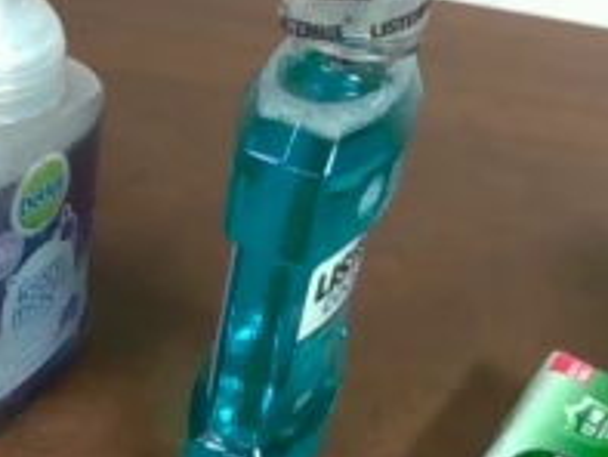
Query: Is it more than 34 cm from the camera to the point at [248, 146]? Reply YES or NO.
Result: NO.
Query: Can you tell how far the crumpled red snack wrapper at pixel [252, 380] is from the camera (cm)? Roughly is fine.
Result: Not in view.
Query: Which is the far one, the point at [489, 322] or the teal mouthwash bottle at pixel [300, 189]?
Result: point at [489, 322]
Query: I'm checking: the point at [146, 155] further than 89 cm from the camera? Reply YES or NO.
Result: NO.
